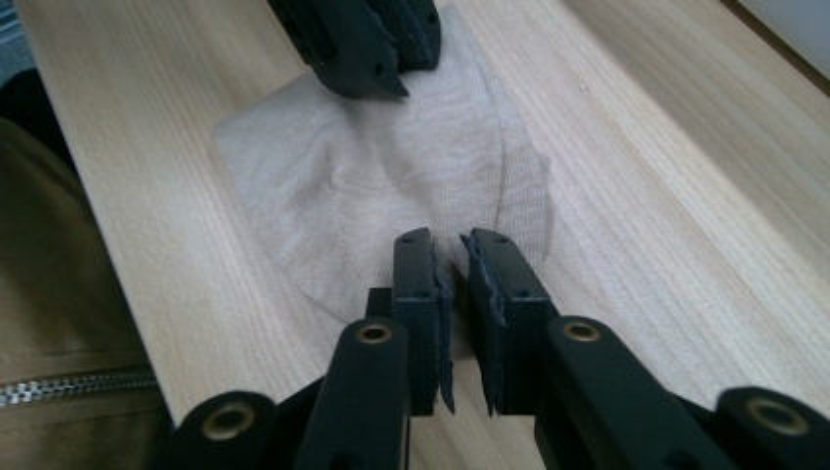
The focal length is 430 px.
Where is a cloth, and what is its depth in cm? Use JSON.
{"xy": [355, 171], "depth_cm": 10.7}
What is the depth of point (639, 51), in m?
0.14
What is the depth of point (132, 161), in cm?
14.4
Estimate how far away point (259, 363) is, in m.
0.12
